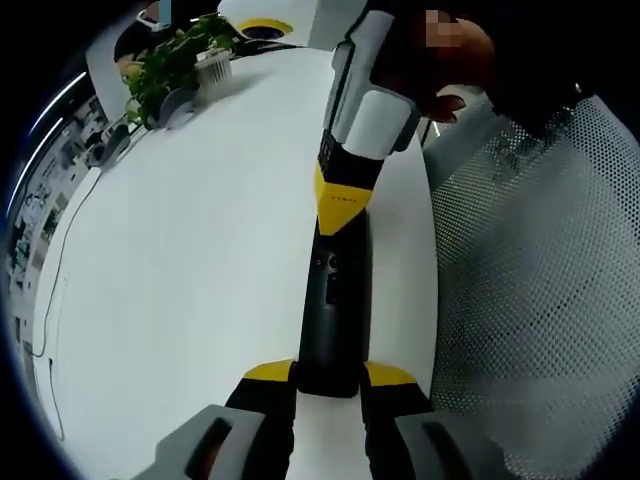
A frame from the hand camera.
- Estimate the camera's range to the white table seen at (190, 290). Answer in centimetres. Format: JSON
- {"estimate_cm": 14.5}
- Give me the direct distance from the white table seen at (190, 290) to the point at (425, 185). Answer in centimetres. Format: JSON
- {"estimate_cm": 23.9}
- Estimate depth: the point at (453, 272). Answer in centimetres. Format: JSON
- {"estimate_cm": 14.2}
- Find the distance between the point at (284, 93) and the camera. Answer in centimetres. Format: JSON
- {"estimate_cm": 31.7}
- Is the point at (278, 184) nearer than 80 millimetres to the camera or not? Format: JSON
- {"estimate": false}
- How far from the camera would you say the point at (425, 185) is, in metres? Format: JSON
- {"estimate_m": 0.192}
